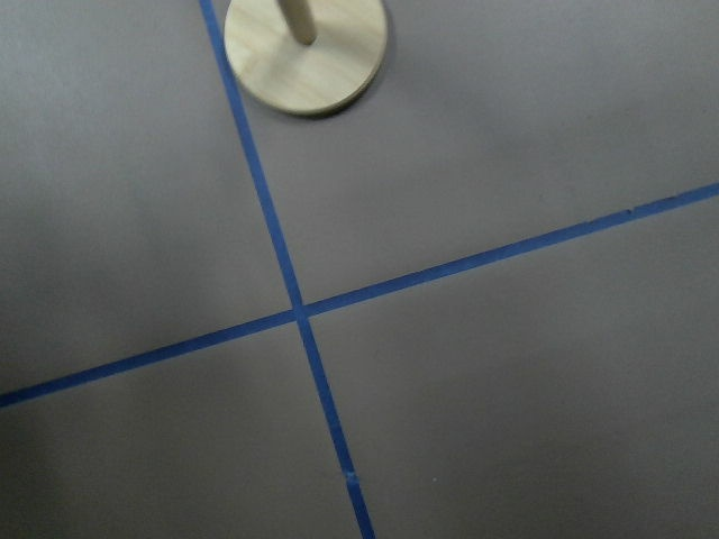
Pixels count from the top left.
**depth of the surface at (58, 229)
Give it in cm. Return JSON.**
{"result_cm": 41.7}

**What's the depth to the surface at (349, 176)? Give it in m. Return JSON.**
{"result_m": 0.408}

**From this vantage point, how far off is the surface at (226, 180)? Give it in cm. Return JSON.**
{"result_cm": 41.2}

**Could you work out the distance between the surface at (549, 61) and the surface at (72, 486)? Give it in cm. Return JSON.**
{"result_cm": 50.2}

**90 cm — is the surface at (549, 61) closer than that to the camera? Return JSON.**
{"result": true}

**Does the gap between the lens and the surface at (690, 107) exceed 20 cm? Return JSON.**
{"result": true}

